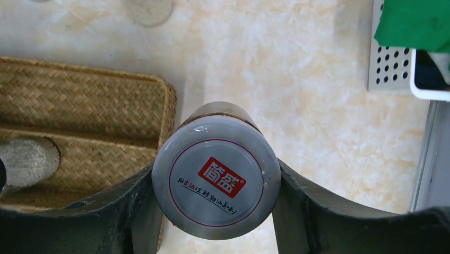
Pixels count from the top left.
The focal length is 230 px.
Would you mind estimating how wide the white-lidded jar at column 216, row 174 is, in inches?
Best guess: 2.3 in.

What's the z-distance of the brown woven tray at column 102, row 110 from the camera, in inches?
12.6 in.

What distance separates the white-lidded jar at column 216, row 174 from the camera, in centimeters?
Roughly 10.4 cm.

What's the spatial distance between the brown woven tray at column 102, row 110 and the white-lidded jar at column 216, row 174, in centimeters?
Looks like 27.8 cm.

